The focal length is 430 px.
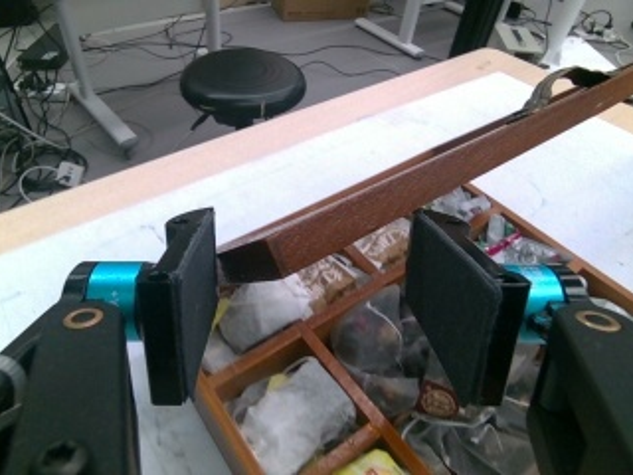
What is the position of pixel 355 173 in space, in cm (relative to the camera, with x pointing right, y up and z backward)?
(3.7, 6.4, -43.2)

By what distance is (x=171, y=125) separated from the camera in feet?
5.347

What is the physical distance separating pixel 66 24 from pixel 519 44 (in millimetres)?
1843

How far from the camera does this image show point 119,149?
1.485m

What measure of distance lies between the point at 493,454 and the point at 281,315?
128mm

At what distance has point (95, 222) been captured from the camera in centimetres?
34.9

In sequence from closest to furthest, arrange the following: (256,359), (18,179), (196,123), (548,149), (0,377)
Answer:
1. (0,377)
2. (256,359)
3. (548,149)
4. (18,179)
5. (196,123)

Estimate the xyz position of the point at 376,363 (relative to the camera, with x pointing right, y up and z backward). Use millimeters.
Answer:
(33, -70, -243)

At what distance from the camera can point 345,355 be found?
0.244m

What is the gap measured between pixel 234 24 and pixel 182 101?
831 mm

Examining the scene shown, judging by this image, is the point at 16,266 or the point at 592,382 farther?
the point at 16,266

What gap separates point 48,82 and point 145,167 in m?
1.683

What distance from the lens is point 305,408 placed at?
21.3 centimetres

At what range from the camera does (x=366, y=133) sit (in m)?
0.486

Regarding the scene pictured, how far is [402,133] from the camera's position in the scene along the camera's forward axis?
1.619 ft

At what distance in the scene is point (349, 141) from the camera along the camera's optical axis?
470 millimetres

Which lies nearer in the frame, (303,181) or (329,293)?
(329,293)

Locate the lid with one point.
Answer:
(450, 169)
